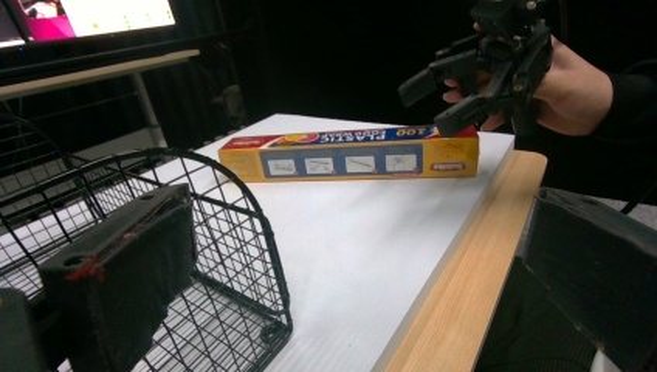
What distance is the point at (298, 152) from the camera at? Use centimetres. 44.5 centimetres
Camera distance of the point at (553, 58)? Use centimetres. 31.6 centimetres
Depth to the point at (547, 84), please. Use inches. 12.4 inches
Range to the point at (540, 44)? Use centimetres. 28.7 centimetres
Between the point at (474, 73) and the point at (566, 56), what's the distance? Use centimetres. 8.1 centimetres
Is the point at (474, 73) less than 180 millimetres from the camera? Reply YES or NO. NO
